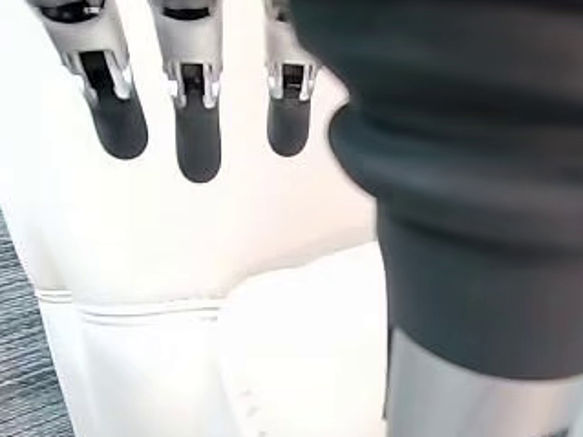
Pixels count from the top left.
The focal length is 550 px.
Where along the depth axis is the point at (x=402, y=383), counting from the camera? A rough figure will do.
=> about 70 millimetres
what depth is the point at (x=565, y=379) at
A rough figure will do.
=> about 62 millimetres
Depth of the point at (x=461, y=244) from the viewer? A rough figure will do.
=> about 59 millimetres
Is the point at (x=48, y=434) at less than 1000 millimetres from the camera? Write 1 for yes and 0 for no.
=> 1
